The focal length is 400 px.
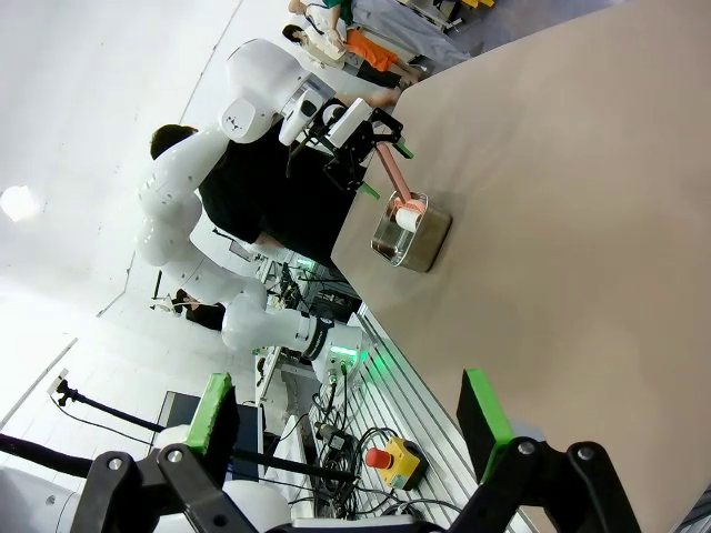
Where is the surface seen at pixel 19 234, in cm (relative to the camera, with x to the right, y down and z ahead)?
(-372.0, -41.9, 331.8)

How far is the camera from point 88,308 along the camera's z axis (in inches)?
144.54

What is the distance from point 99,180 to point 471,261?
420.7cm

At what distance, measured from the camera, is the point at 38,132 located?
312.7cm

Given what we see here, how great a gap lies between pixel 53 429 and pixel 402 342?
2.623m

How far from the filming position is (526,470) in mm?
84

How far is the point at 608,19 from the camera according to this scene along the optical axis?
39.4 cm

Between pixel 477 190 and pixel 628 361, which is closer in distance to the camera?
pixel 628 361

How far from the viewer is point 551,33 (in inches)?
20.31

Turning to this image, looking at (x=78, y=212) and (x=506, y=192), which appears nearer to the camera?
(x=506, y=192)

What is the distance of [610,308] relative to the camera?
0.309m

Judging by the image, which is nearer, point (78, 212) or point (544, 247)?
point (544, 247)

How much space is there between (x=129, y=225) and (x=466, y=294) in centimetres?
413.3

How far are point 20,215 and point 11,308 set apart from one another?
1.189m

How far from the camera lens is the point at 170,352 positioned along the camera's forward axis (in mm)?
3619

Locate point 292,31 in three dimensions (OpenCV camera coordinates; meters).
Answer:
(-0.646, -2.453, 3.555)

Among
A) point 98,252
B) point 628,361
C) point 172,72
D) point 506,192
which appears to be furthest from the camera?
point 98,252

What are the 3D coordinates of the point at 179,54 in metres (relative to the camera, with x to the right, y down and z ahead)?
(-1.793, -2.210, 3.394)

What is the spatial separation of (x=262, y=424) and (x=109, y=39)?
410.0cm

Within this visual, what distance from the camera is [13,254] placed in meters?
3.335

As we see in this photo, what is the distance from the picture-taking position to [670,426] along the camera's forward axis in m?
0.214

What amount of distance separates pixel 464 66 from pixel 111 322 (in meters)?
3.944

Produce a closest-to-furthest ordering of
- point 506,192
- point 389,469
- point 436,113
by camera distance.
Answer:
point 506,192
point 389,469
point 436,113
